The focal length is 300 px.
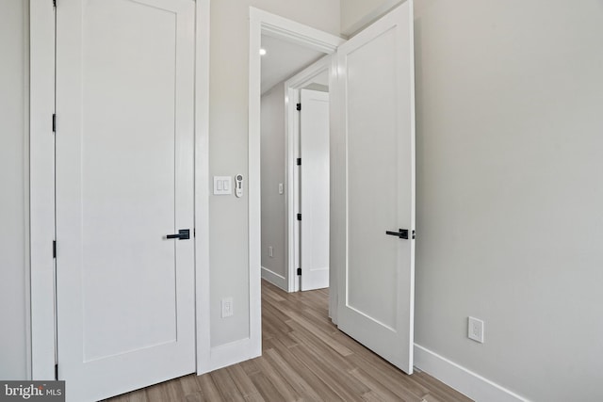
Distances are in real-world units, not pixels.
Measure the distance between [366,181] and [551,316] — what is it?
1.30 metres

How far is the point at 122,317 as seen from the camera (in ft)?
5.73

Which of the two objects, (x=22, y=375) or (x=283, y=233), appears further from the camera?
(x=283, y=233)

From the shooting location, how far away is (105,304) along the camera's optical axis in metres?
1.70

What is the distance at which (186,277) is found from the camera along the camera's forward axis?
1918 millimetres

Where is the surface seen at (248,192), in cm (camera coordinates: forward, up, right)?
(213, 6, -38)

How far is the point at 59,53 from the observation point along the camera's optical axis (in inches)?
62.4

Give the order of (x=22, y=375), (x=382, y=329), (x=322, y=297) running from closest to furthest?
1. (x=22, y=375)
2. (x=382, y=329)
3. (x=322, y=297)

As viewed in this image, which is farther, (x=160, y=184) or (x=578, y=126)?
(x=160, y=184)

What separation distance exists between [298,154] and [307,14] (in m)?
1.52

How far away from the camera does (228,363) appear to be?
6.74ft

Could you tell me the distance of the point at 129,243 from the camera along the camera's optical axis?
176 centimetres

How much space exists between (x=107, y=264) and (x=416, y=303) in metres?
1.97

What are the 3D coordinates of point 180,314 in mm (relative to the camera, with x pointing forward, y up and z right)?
(1905, -727, -772)

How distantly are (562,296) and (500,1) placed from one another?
1.52m

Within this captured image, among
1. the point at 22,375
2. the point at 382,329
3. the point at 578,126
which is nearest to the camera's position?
the point at 578,126

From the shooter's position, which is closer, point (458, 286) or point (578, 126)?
point (578, 126)

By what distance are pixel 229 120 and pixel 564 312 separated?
212 centimetres

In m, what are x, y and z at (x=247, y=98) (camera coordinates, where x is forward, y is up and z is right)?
(2.13, 0.73, -0.39)

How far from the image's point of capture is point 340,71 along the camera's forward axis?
2.52 m

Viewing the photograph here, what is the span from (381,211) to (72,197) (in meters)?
1.89

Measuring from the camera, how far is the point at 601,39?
125cm

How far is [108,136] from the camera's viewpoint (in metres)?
1.70
